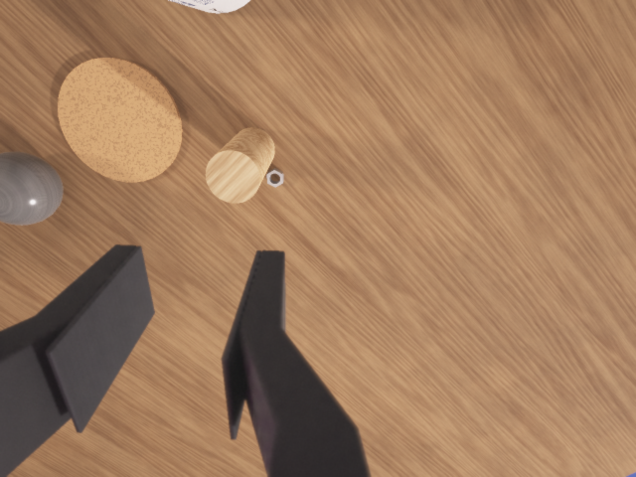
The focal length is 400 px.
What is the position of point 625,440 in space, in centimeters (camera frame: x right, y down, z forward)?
(34.8, 22.9, 45.7)

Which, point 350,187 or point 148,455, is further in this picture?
point 148,455

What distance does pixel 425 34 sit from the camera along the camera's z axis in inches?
11.34

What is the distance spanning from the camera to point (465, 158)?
0.325 meters

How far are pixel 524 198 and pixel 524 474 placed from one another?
0.358 meters

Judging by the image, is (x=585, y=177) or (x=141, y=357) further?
(x=141, y=357)

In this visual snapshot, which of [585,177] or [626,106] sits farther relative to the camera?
[585,177]

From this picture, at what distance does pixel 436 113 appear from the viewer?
0.311 m

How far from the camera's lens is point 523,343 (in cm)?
40.2

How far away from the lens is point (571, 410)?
1.442 feet

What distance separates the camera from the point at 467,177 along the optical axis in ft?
1.088

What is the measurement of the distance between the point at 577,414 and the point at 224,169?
457 mm

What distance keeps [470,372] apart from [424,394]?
5.4 centimetres

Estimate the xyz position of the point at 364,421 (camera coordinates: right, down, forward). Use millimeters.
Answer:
(52, 206, 454)

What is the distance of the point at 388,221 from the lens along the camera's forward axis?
0.350m

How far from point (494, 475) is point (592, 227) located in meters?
0.328

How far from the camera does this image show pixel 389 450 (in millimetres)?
473
